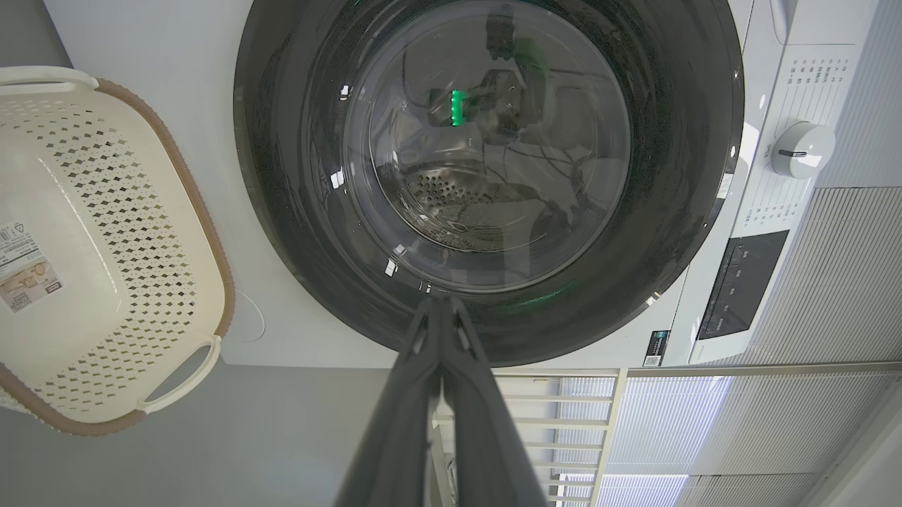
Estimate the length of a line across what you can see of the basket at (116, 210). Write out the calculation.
True size ≈ 30.1 cm
Edges: (116, 85), (116, 430)
Size in pixels = 430 − 85 = 345 px
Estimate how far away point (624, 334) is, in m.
0.40
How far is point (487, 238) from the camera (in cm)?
39.7
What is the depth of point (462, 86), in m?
0.34
